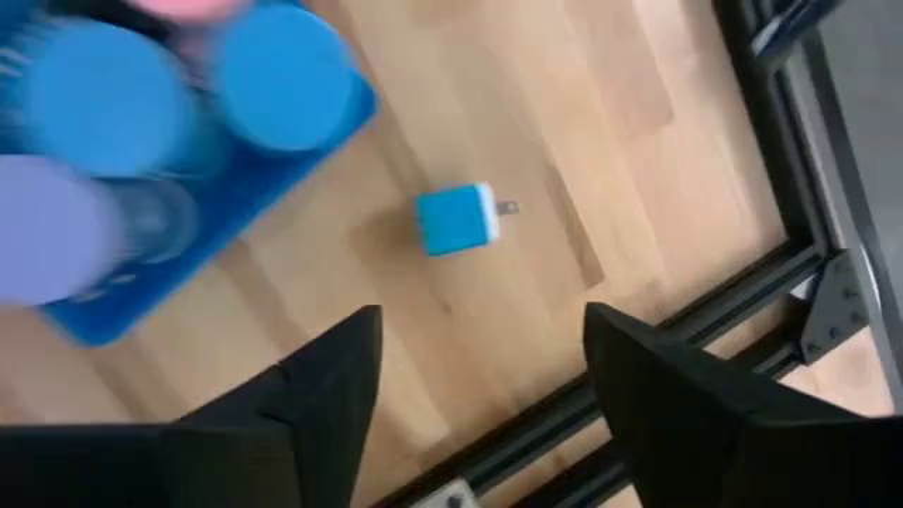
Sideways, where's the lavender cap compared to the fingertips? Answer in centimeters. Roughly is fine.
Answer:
It's 13 centimetres to the left.
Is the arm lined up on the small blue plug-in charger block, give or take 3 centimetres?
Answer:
Yes.
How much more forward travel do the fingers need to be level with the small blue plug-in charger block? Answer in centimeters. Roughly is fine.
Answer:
Roughly 14 centimetres ahead of the tips.
